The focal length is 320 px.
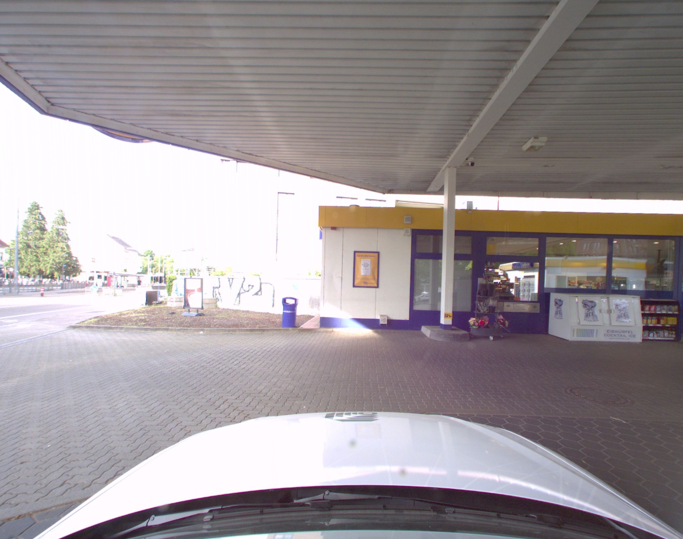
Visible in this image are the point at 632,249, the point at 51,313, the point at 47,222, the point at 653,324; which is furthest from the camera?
the point at 47,222

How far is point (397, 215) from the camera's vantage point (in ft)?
30.6

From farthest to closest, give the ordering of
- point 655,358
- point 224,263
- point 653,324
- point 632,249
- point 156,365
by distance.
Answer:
point 224,263 > point 632,249 > point 653,324 > point 655,358 > point 156,365

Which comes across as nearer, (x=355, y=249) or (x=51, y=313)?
(x=355, y=249)

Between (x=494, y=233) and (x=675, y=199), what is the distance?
6789mm

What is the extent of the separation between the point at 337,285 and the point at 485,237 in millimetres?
4485

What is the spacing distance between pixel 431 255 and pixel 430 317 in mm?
1769

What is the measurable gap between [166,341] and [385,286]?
6123 millimetres

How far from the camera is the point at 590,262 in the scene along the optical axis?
1361 cm

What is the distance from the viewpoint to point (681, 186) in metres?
9.97

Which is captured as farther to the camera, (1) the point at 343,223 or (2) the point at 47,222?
(2) the point at 47,222

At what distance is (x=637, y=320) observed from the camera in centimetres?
803

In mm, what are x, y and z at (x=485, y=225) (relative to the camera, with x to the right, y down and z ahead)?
(4112, -1225, 9169)

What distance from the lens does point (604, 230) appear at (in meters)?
8.98

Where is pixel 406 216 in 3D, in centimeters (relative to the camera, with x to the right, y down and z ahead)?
(186, -146, 919)

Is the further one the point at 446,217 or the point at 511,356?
the point at 446,217

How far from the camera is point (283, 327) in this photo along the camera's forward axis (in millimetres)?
9539

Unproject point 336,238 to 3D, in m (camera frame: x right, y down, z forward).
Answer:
(-0.13, -0.88, 9.47)

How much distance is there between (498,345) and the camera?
7.27 meters

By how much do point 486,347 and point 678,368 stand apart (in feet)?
10.7

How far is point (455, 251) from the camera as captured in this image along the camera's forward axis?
367 inches

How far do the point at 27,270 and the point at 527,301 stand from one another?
85017mm

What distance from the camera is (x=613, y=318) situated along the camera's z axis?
802 centimetres
